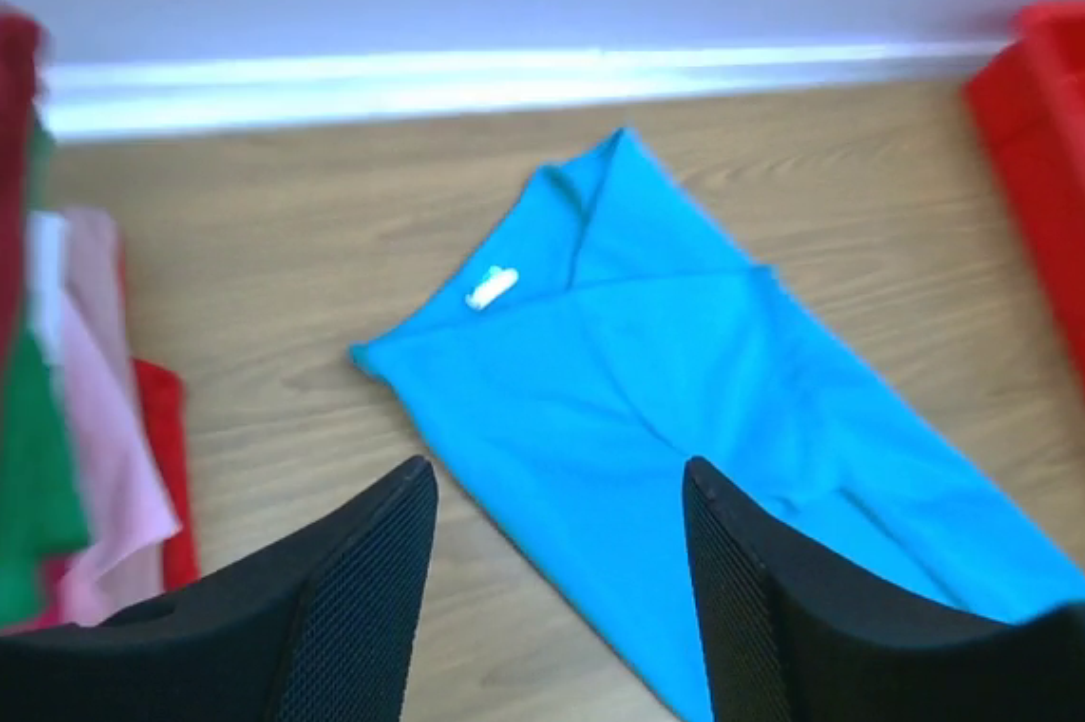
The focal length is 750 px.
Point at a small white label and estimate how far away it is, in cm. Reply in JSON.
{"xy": [498, 280], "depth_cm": 40.2}
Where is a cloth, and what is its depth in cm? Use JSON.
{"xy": [626, 346], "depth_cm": 41.8}
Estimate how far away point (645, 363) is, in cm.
42.0
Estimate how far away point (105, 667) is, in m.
0.049
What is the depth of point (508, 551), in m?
0.380
